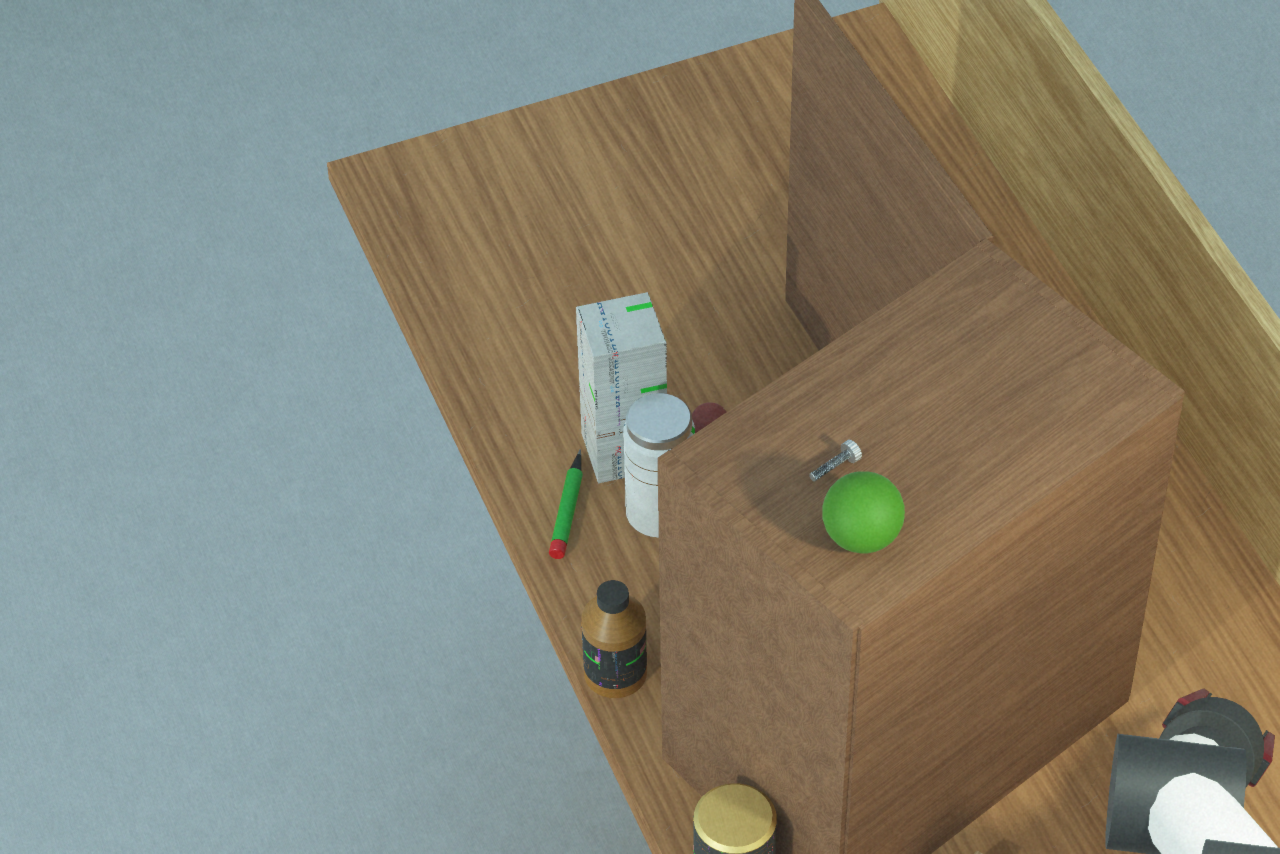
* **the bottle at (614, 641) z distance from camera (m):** 2.9
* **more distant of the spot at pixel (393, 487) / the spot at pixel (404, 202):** spot at pixel (393, 487)
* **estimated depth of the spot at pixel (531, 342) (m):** 3.3
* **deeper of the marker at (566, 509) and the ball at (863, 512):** marker
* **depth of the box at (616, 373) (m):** 3.1
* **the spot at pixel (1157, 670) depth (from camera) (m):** 3.0
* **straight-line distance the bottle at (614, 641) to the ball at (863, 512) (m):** 0.5
